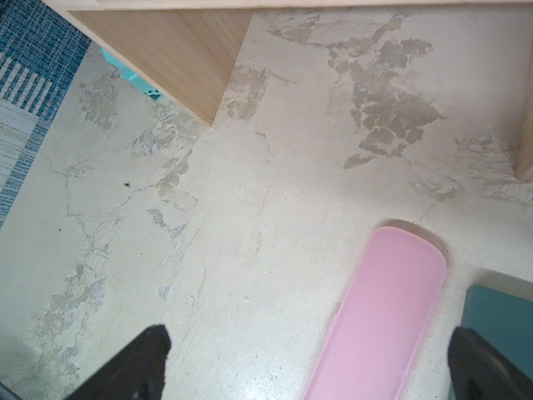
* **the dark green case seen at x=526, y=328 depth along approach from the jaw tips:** 4.0 inches
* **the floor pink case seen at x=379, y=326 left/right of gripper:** Right
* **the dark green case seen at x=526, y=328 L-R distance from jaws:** Right: 6.9 inches
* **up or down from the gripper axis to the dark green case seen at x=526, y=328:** Down
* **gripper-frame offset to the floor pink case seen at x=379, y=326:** Right: 2.6 inches, down: 6.3 inches and forward: 5.3 inches
